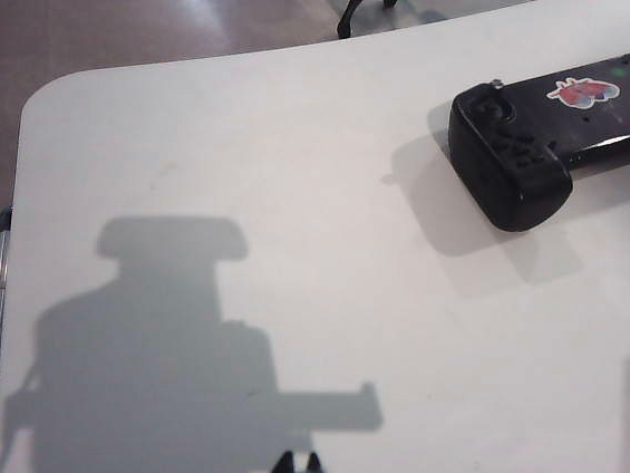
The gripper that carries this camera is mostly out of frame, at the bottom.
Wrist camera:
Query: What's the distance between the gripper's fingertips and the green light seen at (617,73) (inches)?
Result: That's about 15.3 inches.
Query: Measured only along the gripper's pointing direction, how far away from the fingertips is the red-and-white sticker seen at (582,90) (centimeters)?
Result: Close to 31.3 centimeters.
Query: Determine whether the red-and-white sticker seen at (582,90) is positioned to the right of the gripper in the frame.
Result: yes
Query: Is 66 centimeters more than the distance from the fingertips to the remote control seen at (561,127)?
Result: yes
